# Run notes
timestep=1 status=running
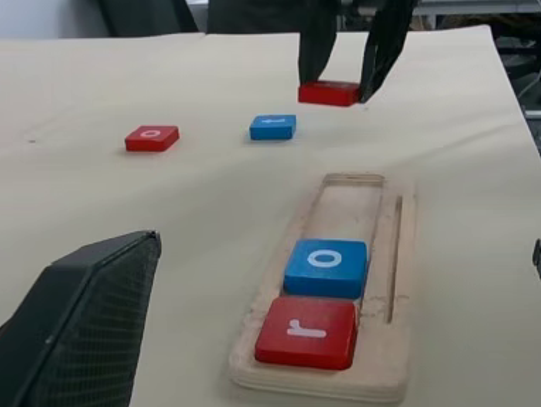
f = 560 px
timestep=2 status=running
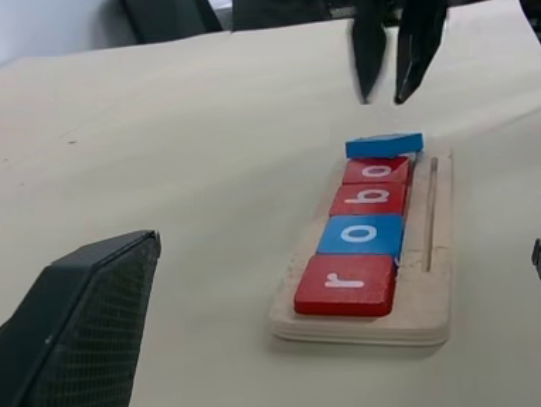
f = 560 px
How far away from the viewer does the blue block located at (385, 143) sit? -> About 28.5 cm from the camera.
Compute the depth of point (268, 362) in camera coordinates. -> Point (268, 362) sits about 18.4 cm away.
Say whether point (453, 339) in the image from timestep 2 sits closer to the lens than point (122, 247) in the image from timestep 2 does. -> No
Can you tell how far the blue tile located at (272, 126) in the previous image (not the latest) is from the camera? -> Roughly 39.3 cm.
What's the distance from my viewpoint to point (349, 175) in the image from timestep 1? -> I'd say 32.4 cm.
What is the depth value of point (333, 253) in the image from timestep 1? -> The camera is 23.6 cm from point (333, 253) in the image from timestep 1.
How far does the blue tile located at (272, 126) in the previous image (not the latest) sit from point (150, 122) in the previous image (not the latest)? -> roughly 12.0 cm
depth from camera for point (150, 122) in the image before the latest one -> Close to 46.0 cm.
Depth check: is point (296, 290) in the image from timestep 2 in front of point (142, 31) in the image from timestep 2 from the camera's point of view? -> Yes
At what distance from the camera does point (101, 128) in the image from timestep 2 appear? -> 48.3 cm from the camera.
